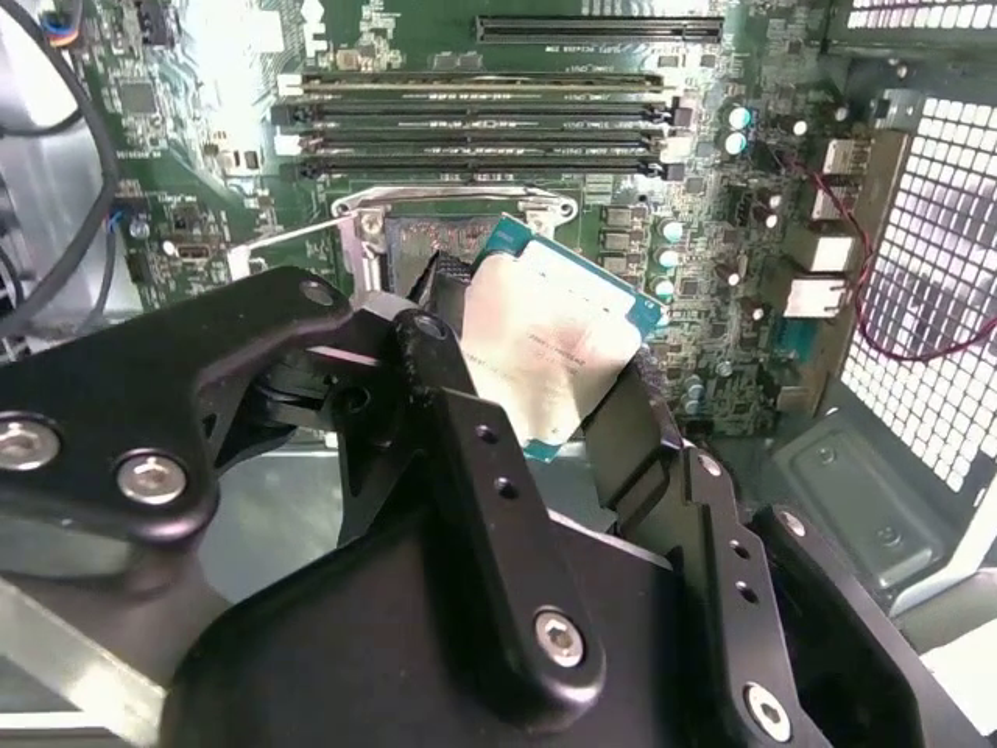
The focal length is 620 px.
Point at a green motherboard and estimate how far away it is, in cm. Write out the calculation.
Location: (625, 125)
Edge pixels: (130, 217), (804, 217)
Span in pixels = 804 − 130 = 674 px
Physical span ≈ 28.7 cm
Depth = focal length × physical span / span in pixels = 620 × 28.7 / 674 = 26.4 cm
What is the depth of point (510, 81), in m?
0.24
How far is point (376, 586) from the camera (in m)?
0.07
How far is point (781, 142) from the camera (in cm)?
25.0
